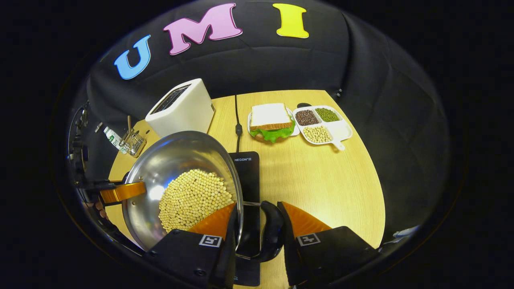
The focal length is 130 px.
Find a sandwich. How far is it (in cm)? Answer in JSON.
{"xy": [272, 123], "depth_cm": 29.7}
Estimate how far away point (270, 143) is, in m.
0.32
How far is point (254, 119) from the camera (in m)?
0.32
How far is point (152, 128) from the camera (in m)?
0.26
